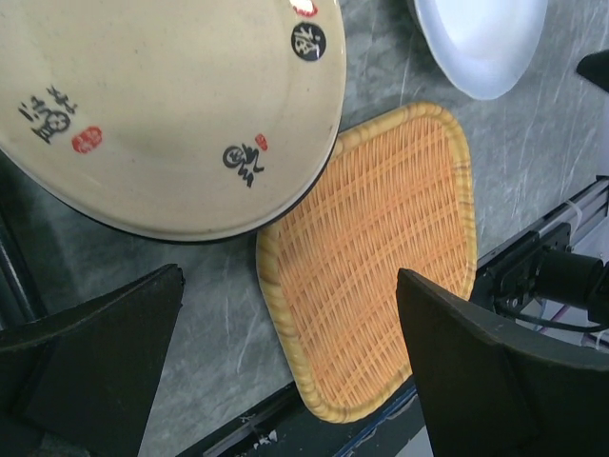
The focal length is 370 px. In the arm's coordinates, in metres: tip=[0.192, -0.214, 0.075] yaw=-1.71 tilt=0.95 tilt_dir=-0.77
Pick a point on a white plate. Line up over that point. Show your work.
White plate: at (482, 42)
Where the gripper would land: (215, 247)
Offset right in the image ≈ 0.213 m
Offset up in the image ≈ 0.140 m
Image right, in the arm's axes = (cos(yaw), sin(yaw)) = (cos(-1.71), sin(-1.71)) = (-0.139, -0.990)
Image up, in the arm's axes = (-sin(yaw), cos(yaw)) = (0.990, -0.139)
Move = offset right · image right + offset up · image up = 0.213 · (-0.139, -0.990) + 0.140 · (0.990, -0.139) = (0.109, -0.230) m
Goal = tip + move = (0.192, -0.214) + (0.109, -0.230) = (0.301, -0.444) m
Distance to move = √(0.109² + (-0.230)²) = 0.255 m
Lined up already (within 0.02 m)? 0.255 ≥ 0.02, so no
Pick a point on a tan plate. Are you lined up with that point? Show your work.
Tan plate: at (178, 119)
Where the gripper would land: (215, 247)
Offset right in the image ≈ -0.028 m
Offset up in the image ≈ 0.062 m
Image right, in the arm's axes = (cos(yaw), sin(yaw)) = (cos(-1.71), sin(-1.71)) = (-0.139, -0.990)
Image up, in the arm's axes = (-sin(yaw), cos(yaw)) = (0.990, -0.139)
Move = offset right · image right + offset up · image up = -0.028 · (-0.139, -0.990) + 0.062 · (0.990, -0.139) = (0.065, 0.019) m
Goal = tip + move = (0.192, -0.214) + (0.065, 0.019) = (0.257, -0.195) m
Distance to move = √(0.065² + 0.019²) = 0.068 m
Lined up (within 0.02 m)? 0.068 ≥ 0.02, so no
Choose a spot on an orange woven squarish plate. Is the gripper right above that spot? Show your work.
Orange woven squarish plate: at (390, 207)
Where the gripper would land: (215, 247)
Offset right in the image ≈ 0.130 m
Offset up in the image ≈ 0.015 m
Image right, in the arm's axes = (cos(yaw), sin(yaw)) = (cos(-1.71), sin(-1.71)) = (-0.139, -0.990)
Image up, in the arm's axes = (-sin(yaw), cos(yaw)) = (0.990, -0.139)
Move = offset right · image right + offset up · image up = 0.130 · (-0.139, -0.990) + 0.015 · (0.990, -0.139) = (-0.003, -0.131) m
Goal = tip + move = (0.192, -0.214) + (-0.003, -0.131) = (0.189, -0.345) m
Distance to move = √((-0.003)² + (-0.131)²) = 0.131 m
Lined up (within 0.02 m)? 0.131 ≥ 0.02, so no
